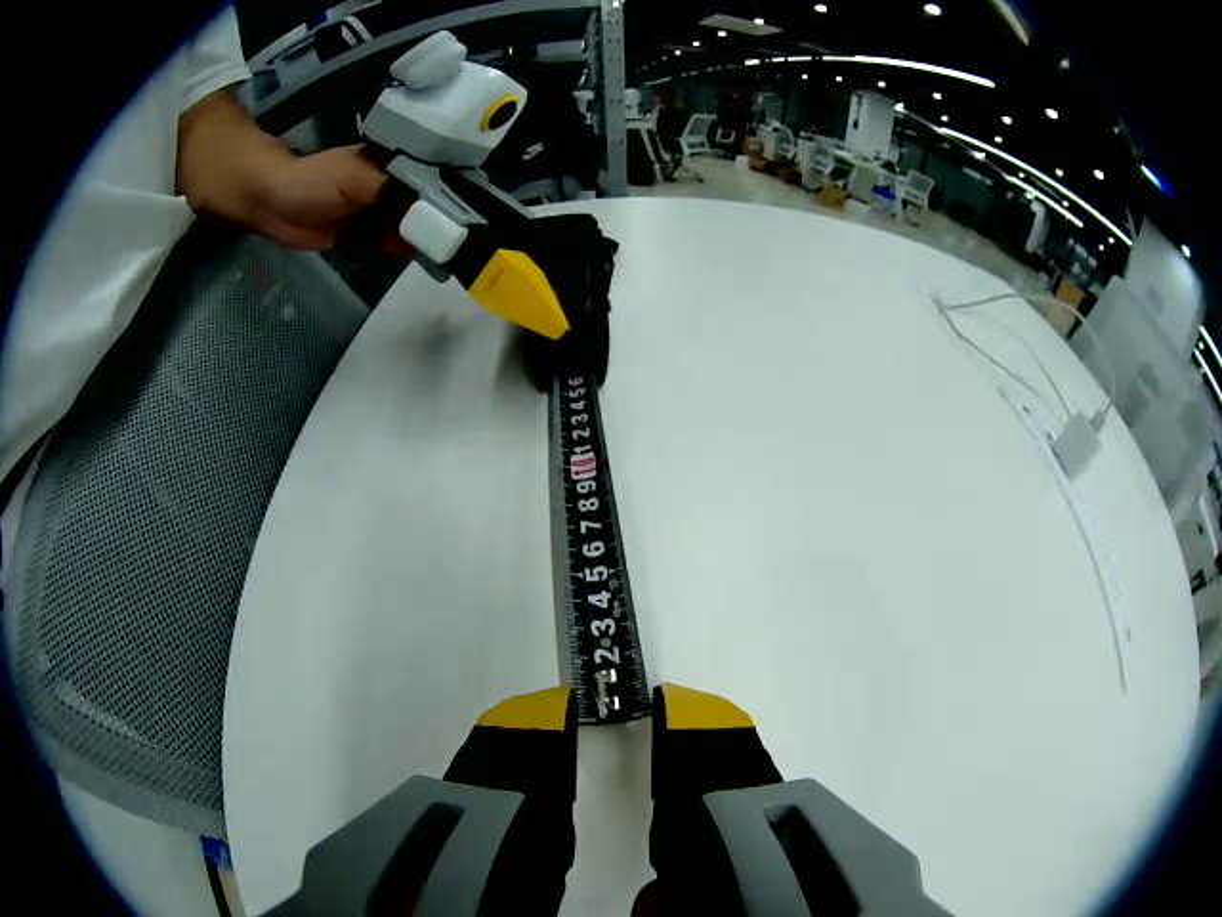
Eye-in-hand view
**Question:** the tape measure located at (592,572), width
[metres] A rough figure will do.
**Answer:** 0.02 m

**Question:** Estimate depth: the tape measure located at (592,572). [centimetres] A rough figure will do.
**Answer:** 13 cm

